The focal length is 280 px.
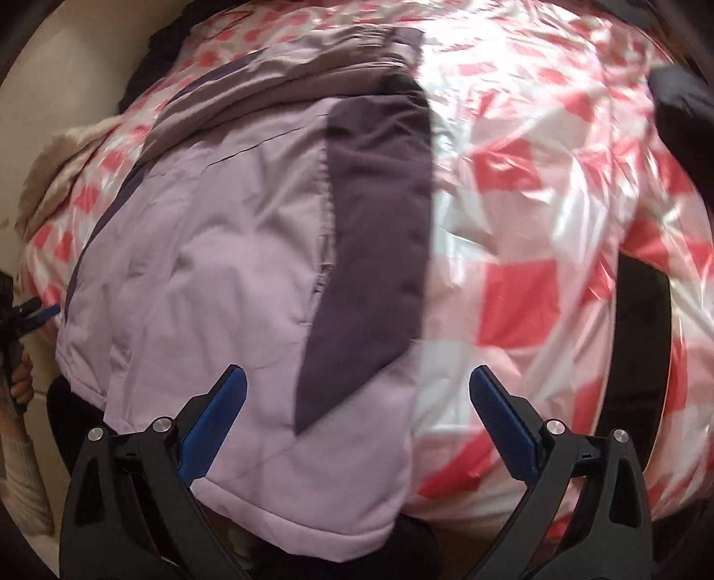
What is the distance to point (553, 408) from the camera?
12.7cm

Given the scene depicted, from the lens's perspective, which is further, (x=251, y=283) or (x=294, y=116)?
(x=294, y=116)

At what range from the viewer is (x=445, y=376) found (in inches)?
6.13

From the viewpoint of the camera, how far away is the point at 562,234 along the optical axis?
0.159 metres

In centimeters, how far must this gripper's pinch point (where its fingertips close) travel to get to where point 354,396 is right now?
3.4

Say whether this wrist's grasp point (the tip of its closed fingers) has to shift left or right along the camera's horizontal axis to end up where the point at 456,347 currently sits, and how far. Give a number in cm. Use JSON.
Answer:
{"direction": "right", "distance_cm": 6.0}

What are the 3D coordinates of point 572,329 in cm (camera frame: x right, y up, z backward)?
(14.0, -2.5, -13.8)

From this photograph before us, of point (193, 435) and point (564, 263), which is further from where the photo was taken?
point (564, 263)

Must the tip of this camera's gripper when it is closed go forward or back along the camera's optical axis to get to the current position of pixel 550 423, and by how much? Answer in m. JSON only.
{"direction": "back", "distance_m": 0.067}

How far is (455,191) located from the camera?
205mm

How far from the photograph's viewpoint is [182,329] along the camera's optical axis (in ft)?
0.656

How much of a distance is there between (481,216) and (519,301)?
0.241ft

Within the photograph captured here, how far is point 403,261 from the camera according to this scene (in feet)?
0.586

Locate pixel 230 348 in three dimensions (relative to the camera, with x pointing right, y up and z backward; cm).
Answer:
(-9.3, -4.2, -18.2)

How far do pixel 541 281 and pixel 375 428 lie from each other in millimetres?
142

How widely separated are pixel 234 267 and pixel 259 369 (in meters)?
0.093

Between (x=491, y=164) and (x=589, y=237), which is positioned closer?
(x=589, y=237)

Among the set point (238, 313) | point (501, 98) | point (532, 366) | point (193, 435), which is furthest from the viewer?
point (501, 98)

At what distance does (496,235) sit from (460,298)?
57 mm

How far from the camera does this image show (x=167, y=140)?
330mm

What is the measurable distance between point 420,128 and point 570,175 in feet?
0.485

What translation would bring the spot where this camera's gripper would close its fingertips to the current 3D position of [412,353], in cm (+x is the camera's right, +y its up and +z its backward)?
(3.1, -0.1, -3.1)

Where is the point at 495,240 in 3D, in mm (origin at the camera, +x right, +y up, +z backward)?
(99, 36, -179)

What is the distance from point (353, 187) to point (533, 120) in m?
0.216

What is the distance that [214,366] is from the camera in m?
0.179

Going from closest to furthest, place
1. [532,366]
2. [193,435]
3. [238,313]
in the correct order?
[193,435]
[532,366]
[238,313]

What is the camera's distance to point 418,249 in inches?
7.19
